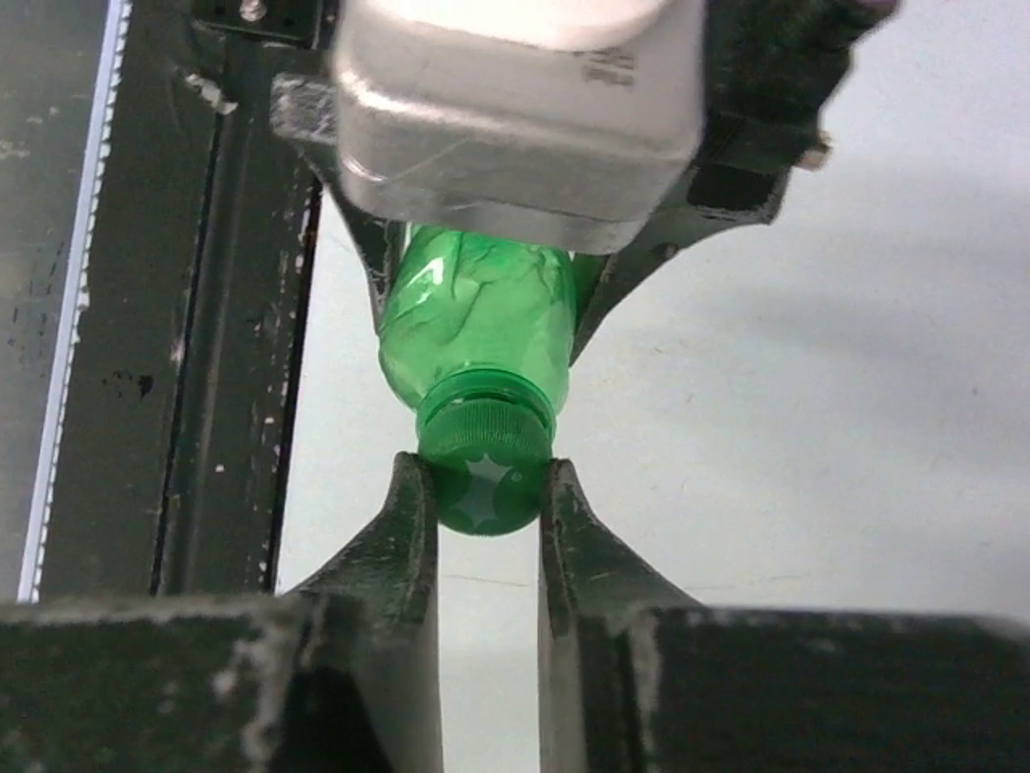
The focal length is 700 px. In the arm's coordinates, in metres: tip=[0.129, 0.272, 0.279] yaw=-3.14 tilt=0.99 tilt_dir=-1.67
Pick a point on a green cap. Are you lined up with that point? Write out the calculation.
Green cap: pixel (483, 434)
Spot straight below the gripper: (493, 470)
Offset right in the image ≈ -0.004 m
Offset up in the image ≈ 0.008 m
Image right, in the arm's axes = (cos(yaw), sin(yaw)) = (cos(-3.14), sin(-3.14)) = (-1.000, -0.002)
Image up, in the arm's axes = (-sin(yaw), cos(yaw)) = (0.002, -1.000)
Move = offset right × image right + offset up × image up = -0.004 × (-1.000, -0.002) + 0.008 × (0.002, -1.000) = (0.004, -0.008) m
Goal = tip + move = (0.129, 0.272) + (0.004, -0.008) = (0.133, 0.264) m
Length of the move = √(0.004² + (-0.008)²) = 0.009 m
Lined up (within 0.02 m)? 0.009 < 0.02, so yes
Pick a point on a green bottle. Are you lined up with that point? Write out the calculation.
Green bottle: pixel (478, 321)
Spot straight below the gripper: (493, 470)
Offset right in the image ≈ 0.000 m
Offset up in the image ≈ 0.037 m
Image right, in the arm's axes = (cos(yaw), sin(yaw)) = (cos(-3.14), sin(-3.14)) = (-1.000, -0.002)
Image up, in the arm's axes = (-sin(yaw), cos(yaw)) = (0.002, -1.000)
Move = offset right × image right + offset up × image up = 0.000 × (-1.000, -0.002) + 0.037 × (0.002, -1.000) = (0.000, -0.037) m
Goal = tip + move = (0.129, 0.272) + (0.000, -0.037) = (0.129, 0.235) m
Length of the move = √(0.000² + (-0.037)²) = 0.037 m
Lined up (within 0.02 m)? 0.037 ≥ 0.02, so no
